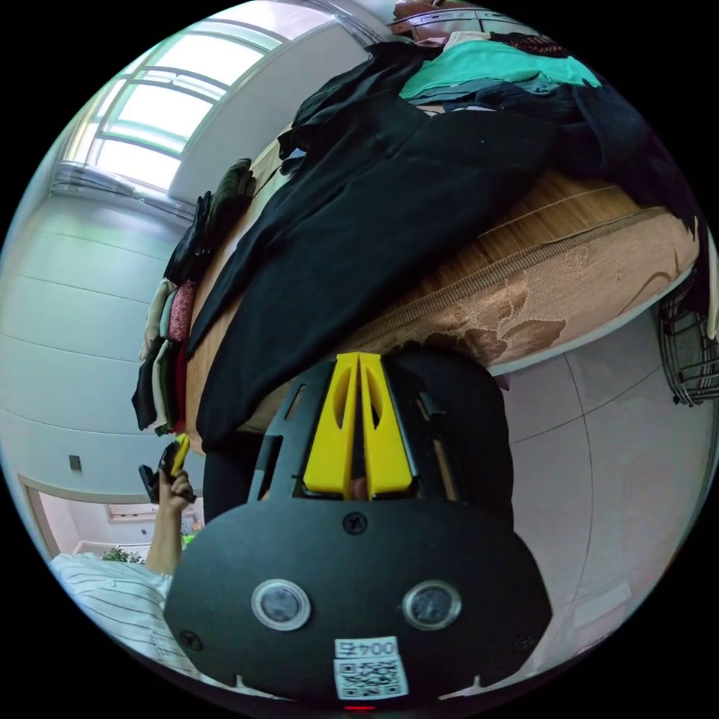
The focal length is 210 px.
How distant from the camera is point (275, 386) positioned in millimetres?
256

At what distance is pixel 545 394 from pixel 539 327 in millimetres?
560

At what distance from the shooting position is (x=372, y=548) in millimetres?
39

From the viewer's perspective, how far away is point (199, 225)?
2.058ft

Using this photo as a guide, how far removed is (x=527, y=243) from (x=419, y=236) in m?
0.096

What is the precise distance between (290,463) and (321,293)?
210mm

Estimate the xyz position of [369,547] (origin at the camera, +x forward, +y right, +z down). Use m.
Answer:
(0.039, 0.002, 0.045)

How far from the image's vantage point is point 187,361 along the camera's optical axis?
0.780 meters

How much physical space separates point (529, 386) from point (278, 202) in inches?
35.18

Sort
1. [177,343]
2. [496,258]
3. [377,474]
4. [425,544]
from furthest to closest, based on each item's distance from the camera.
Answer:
[177,343] → [496,258] → [377,474] → [425,544]

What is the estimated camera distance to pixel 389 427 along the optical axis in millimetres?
77

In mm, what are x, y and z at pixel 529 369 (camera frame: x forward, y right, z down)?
(562, 562, 16)

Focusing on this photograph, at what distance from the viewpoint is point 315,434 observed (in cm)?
7.4

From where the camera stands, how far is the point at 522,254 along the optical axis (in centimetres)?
12.6

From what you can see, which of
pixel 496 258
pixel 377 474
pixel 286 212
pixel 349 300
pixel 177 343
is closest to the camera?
pixel 377 474

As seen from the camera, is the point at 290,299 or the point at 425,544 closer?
the point at 425,544

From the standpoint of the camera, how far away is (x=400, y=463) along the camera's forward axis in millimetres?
65

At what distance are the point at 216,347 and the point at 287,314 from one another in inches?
14.93

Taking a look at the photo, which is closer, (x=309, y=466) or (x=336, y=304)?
(x=309, y=466)

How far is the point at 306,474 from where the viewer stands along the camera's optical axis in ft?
0.201

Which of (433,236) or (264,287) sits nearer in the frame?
(433,236)

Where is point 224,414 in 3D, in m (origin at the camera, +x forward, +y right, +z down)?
(0.374, -0.284, 0.104)

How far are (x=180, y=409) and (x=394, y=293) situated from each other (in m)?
1.027
